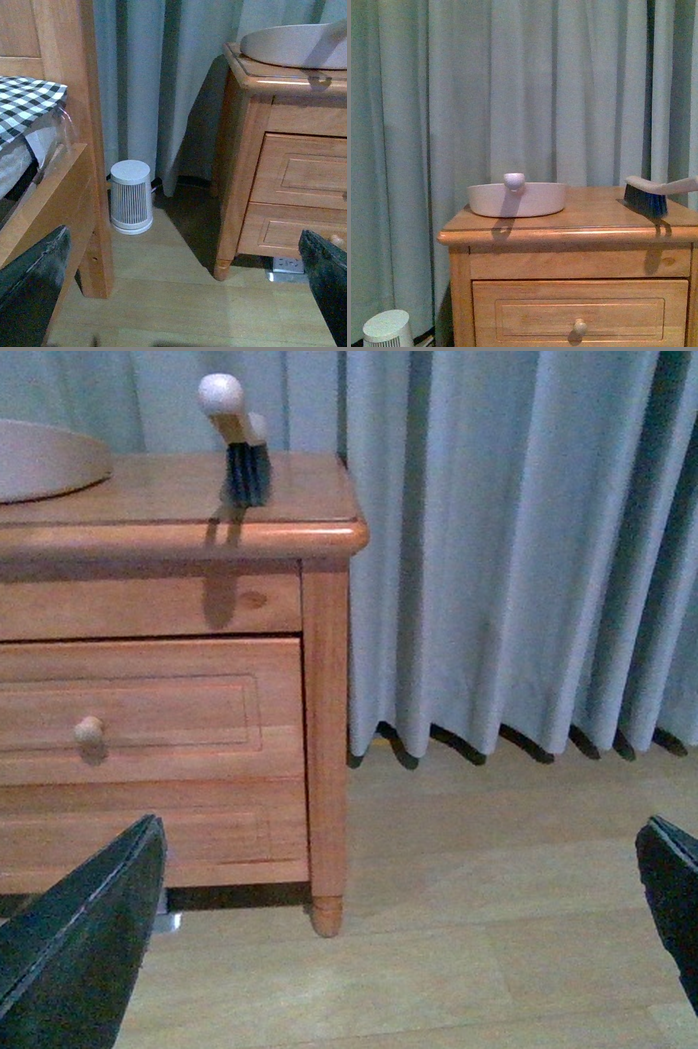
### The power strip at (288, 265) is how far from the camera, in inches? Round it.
30 inches

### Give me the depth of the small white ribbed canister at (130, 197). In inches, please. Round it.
32 inches

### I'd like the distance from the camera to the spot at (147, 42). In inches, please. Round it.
29 inches

